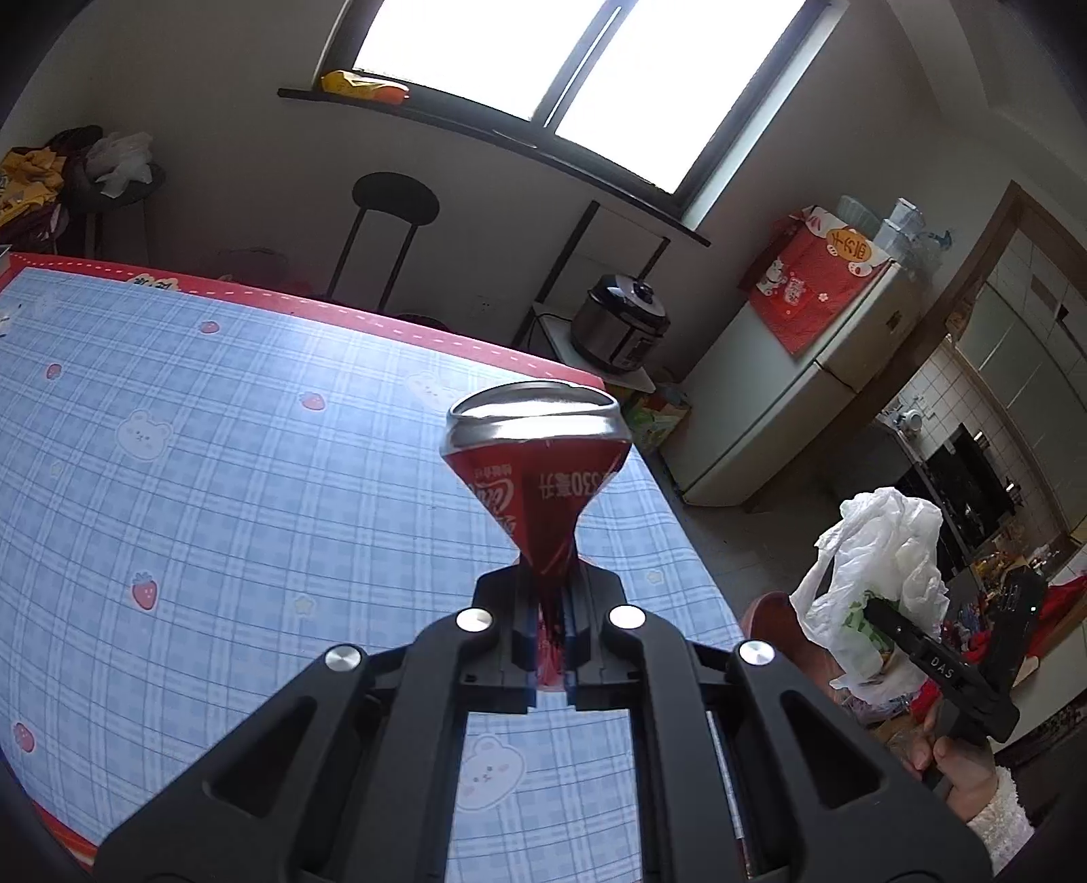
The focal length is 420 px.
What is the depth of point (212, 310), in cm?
37.5
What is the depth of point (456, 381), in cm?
49.6
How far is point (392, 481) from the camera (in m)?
0.363
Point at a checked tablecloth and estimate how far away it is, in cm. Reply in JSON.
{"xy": [204, 420], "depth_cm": 29.4}
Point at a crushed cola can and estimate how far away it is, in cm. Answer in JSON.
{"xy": [537, 461], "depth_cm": 8.9}
